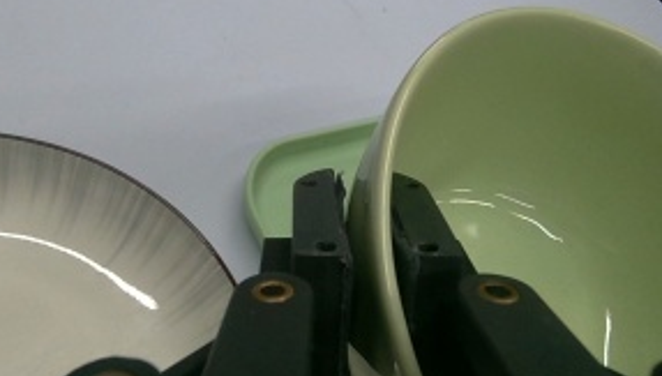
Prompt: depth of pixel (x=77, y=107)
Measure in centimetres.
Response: 21 centimetres

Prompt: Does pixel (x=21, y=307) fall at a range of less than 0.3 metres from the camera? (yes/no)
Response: Yes

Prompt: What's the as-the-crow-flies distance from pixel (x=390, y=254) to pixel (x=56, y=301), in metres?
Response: 0.13 metres

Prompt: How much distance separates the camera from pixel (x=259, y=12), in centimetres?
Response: 30 centimetres

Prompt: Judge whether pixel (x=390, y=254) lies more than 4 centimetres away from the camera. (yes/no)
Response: Yes

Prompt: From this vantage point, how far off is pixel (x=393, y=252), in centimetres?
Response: 8 centimetres

